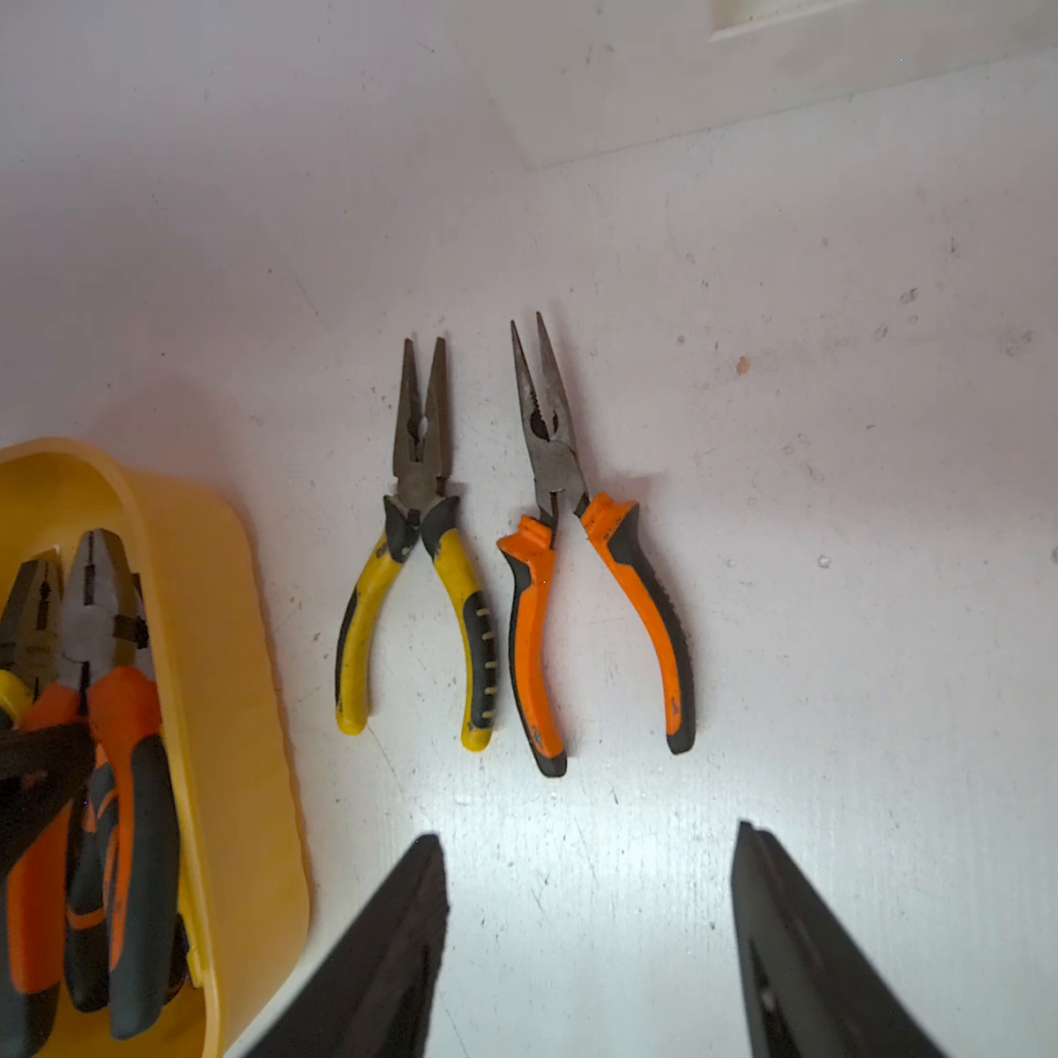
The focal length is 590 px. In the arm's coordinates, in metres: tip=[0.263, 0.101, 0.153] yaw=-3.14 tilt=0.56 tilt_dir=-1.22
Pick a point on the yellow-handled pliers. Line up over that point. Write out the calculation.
Yellow-handled pliers: at (418, 509)
Where the gripper would land: (681, 697)
Gap right in the image ≈ -0.111 m
Gap up in the image ≈ 0.067 m
Image right, in the arm's axes = (cos(yaw), sin(yaw)) = (cos(-3.14), sin(-3.14)) = (-1.000, -0.002)
Image up, in the arm's axes = (-sin(yaw), cos(yaw)) = (0.002, -1.000)
Move = gap right · image right + gap up · image up = -0.111 · (-1.000, -0.002) + 0.067 · (0.002, -1.000) = (0.111, -0.067) m
New position = tip + move = (0.263, 0.101) + (0.111, -0.067) = (0.374, 0.034) m
Distance to move = √(0.111² + (-0.067)²) = 0.130 m
Lined up before the move (within 0.02 m)? 0.130 ≥ 0.02, so no
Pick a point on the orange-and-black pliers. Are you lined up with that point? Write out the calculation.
Orange-and-black pliers: at (559, 482)
Where the gripper would land: (681, 697)
Gap right in the image ≈ -0.047 m
Gap up in the image ≈ 0.075 m
Image right, in the arm's axes = (cos(yaw), sin(yaw)) = (cos(-3.14), sin(-3.14)) = (-1.000, -0.002)
Image up, in the arm's axes = (-sin(yaw), cos(yaw)) = (0.002, -1.000)
Move = gap right · image right + gap up · image up = -0.047 · (-1.000, -0.002) + 0.075 · (0.002, -1.000) = (0.047, -0.075) m
New position = tip + move = (0.263, 0.101) + (0.047, -0.075) = (0.310, 0.026) m
Distance to move = √(0.047² + (-0.075)²) = 0.089 m
Lined up (within 0.02 m)? 0.089 ≥ 0.02, so no
